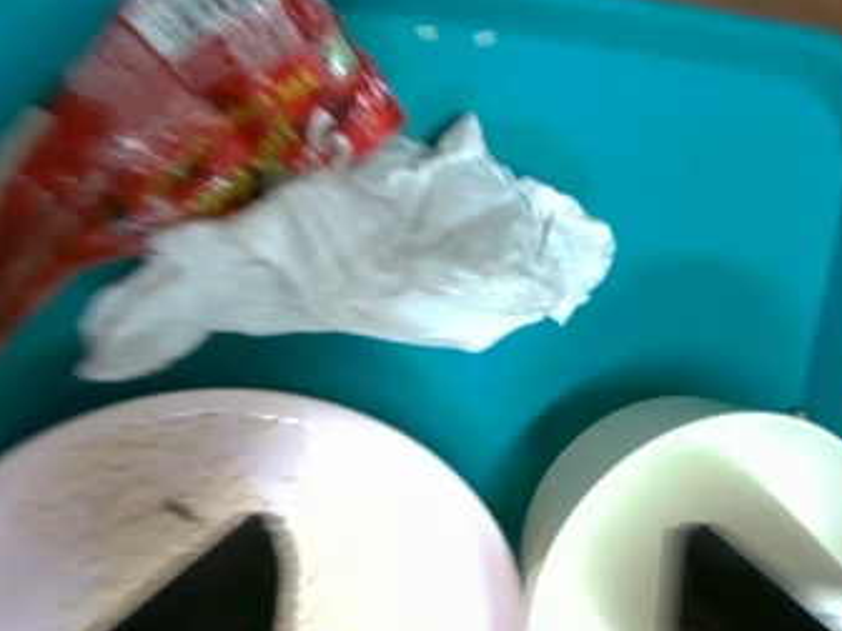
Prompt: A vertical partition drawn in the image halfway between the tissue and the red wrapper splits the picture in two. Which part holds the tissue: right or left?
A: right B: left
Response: A

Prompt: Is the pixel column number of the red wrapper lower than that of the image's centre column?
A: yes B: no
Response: A

